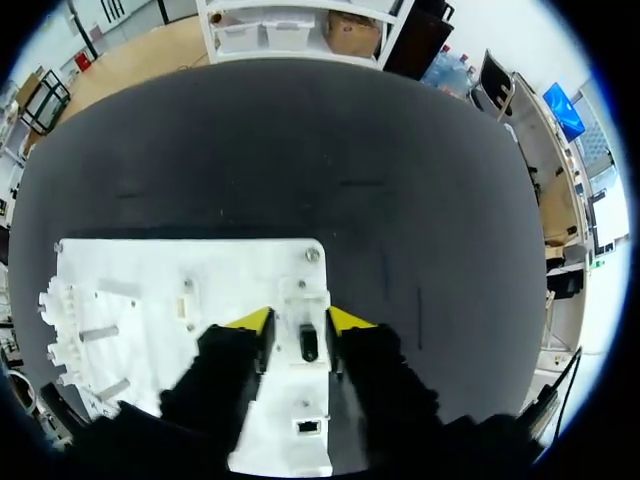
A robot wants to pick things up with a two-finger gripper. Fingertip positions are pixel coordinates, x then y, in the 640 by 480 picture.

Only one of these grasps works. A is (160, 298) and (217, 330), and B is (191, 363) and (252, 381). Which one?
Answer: A

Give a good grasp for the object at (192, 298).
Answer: [[170, 305], [209, 310]]

